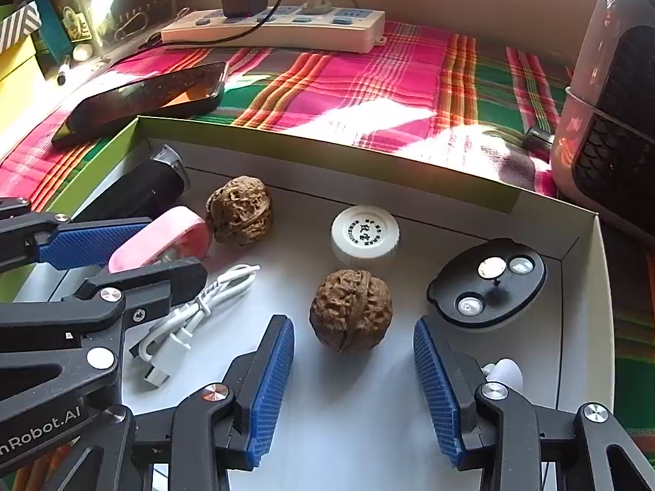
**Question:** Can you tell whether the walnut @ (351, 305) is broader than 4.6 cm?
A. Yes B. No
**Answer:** B

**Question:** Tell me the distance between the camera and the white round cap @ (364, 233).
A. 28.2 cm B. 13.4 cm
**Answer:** B

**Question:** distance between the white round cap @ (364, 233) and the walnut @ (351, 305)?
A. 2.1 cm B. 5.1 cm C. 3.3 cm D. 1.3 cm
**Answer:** C

